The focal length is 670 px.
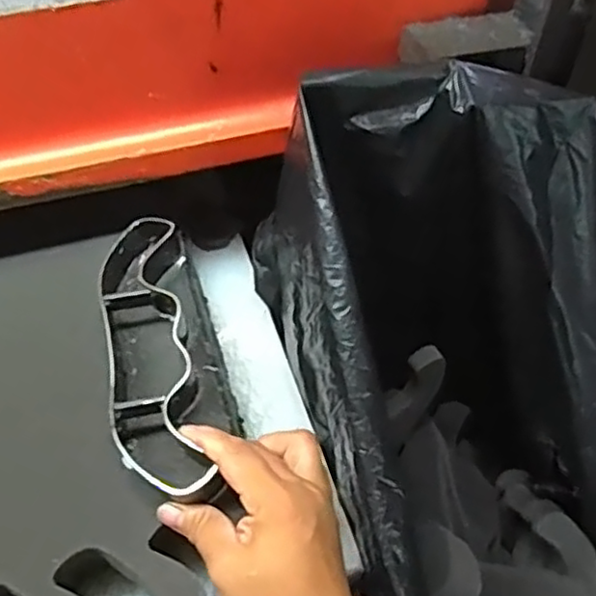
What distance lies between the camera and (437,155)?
44.6 centimetres

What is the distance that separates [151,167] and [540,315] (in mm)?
308

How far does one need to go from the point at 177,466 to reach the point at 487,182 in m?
0.272

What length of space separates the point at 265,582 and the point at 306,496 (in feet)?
0.163

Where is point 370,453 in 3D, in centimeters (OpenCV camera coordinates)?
(4.3, 9.2, 39.8)

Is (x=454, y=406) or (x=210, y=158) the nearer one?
(x=210, y=158)

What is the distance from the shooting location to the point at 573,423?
54.8 cm

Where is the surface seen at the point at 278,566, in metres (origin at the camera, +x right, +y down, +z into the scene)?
(-0.010, 0.139, 0.346)

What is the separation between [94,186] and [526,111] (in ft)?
0.990

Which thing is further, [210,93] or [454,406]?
[454,406]

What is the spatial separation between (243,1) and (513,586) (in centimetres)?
51.5

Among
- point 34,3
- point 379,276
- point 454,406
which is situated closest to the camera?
point 34,3

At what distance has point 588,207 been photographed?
0.454 meters

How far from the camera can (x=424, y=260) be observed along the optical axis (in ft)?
1.765

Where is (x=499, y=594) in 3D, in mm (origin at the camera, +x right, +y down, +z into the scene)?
(175, 259, 585)

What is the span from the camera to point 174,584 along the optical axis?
37.2 centimetres

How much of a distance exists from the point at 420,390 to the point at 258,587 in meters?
0.297

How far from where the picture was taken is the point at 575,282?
1.579 ft

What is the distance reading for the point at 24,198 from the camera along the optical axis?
489mm

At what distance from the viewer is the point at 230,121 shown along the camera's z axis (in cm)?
49.8

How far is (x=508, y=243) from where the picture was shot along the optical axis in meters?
0.478

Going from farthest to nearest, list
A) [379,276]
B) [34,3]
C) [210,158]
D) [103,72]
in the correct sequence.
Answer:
[379,276] > [210,158] > [103,72] > [34,3]
